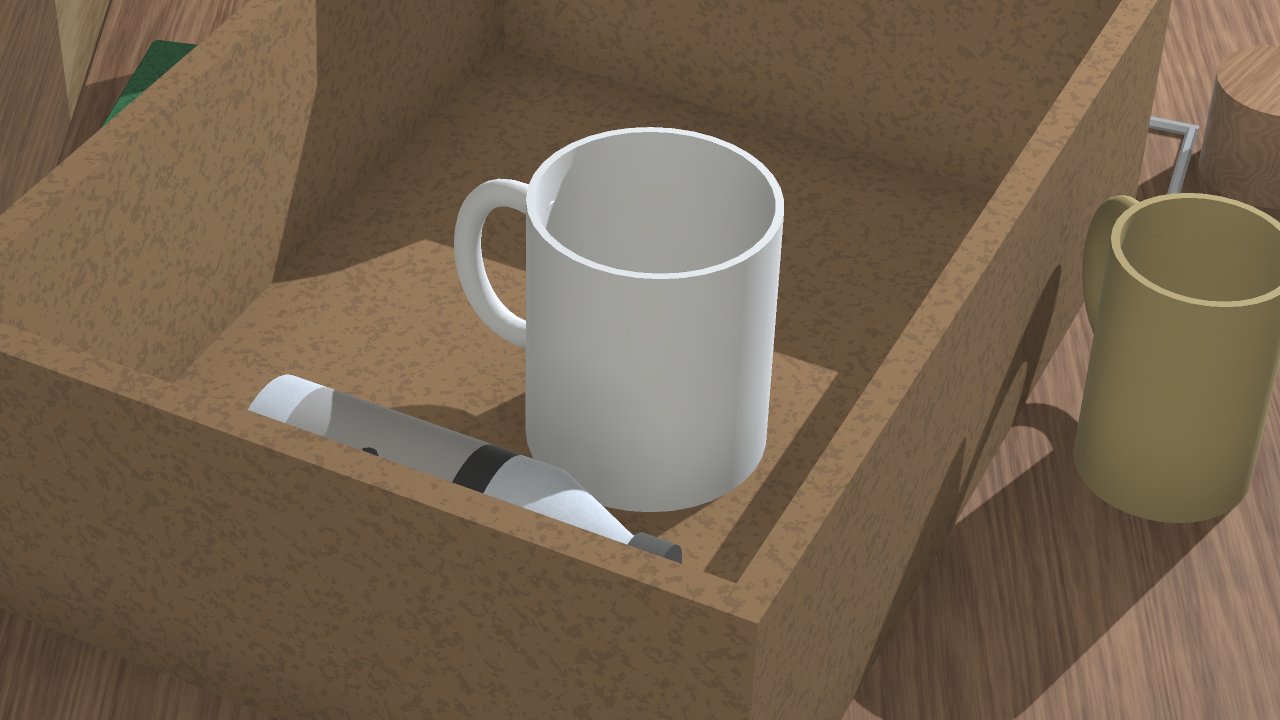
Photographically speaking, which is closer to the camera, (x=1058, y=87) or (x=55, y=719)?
(x=55, y=719)

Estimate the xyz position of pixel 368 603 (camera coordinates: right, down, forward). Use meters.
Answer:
(-0.083, 0.075, 0.808)

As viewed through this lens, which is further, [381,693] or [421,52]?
[421,52]

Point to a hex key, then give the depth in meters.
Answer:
(1184, 150), 1.125 meters

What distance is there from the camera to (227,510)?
81.3 centimetres

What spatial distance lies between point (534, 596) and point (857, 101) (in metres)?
0.398

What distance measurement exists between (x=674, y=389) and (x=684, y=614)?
0.563ft

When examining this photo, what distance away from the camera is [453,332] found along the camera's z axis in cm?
101.8

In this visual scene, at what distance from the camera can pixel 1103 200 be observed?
1.021 meters

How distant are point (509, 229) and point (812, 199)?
12.7 cm

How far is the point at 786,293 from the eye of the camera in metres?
1.043

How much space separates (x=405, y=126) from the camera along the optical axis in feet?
3.630

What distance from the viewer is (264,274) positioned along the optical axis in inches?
40.57

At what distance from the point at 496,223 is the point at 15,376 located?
293mm

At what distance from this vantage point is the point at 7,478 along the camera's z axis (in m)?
0.855

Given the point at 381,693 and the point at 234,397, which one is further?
the point at 234,397

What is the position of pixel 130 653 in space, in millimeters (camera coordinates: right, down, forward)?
(-170, 98, 880)

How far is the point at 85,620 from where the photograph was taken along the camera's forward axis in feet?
2.891
